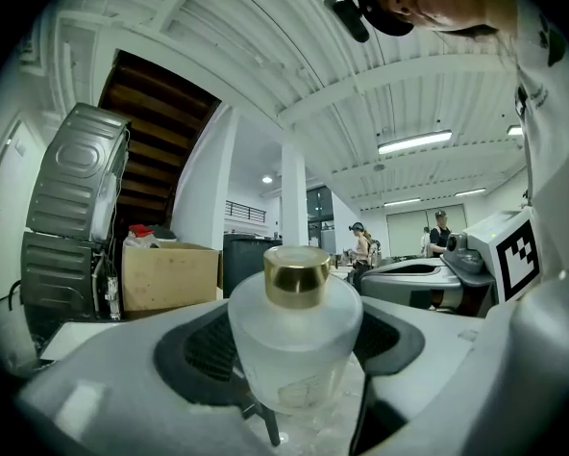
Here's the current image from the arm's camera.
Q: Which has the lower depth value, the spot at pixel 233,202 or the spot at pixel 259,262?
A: The spot at pixel 259,262.
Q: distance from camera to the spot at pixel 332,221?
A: 619 centimetres.
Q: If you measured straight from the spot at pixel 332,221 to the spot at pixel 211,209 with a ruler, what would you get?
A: 576 centimetres.
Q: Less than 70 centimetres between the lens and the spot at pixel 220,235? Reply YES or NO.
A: NO.
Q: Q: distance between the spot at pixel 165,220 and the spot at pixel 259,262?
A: 192 centimetres.
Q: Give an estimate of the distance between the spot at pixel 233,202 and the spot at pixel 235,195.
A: 37 centimetres.
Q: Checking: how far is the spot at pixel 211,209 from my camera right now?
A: 109 centimetres.
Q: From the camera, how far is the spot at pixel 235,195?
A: 674 centimetres.
